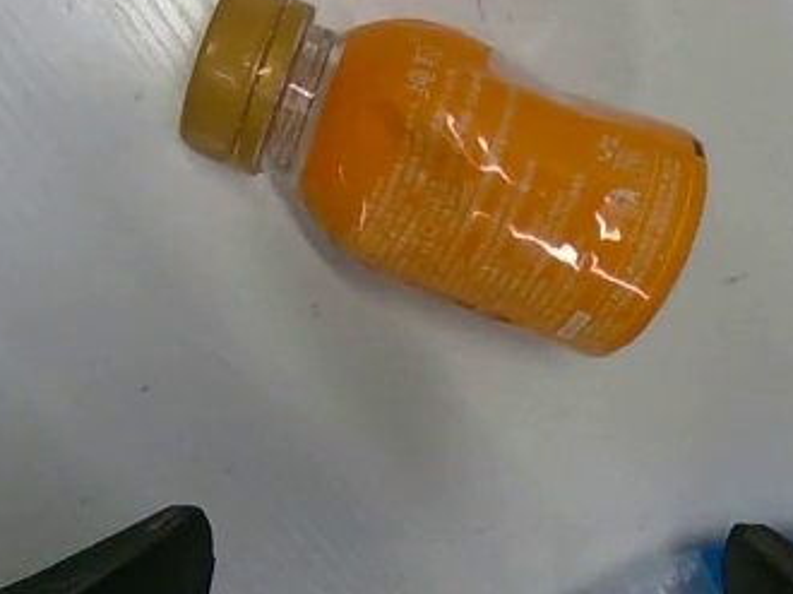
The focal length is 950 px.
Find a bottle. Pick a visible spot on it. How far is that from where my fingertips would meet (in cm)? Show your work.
Where the fingertips would meet: pixel (461, 538), depth ~ 14.9 cm
Bottle: pixel (529, 205), depth ~ 20.6 cm
Forward = object depth - fingertip depth = 20.6 - 14.9 = 5.7 cm
Right of the fingertips ~ 1.3 cm
Down from the fingertips ~ -6.6 cm
Total distance = sqrt(forward**2 + right**2 + down**2) = sqrt(5.7**2 + 1.3**2 + (-6.6)**2) = 8.8 cm
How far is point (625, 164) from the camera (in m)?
0.210
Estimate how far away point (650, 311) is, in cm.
22.3
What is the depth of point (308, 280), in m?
0.255
